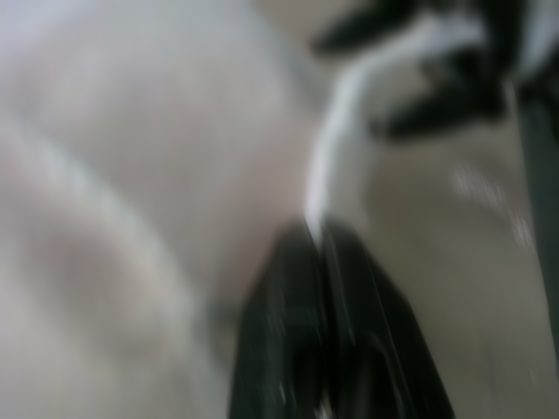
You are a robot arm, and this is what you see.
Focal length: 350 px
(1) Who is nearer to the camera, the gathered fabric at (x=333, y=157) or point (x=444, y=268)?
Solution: The gathered fabric at (x=333, y=157).
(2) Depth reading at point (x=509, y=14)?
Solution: 151 mm.
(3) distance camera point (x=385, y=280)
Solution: 68 mm.
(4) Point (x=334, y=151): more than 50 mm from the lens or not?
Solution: Yes.
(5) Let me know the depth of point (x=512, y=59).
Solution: 160 mm.
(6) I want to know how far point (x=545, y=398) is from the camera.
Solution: 191 mm.
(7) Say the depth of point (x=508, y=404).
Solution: 176 mm.
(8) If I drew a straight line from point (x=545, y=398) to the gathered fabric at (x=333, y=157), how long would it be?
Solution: 203 mm.
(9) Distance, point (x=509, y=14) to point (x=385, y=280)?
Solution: 155 mm.
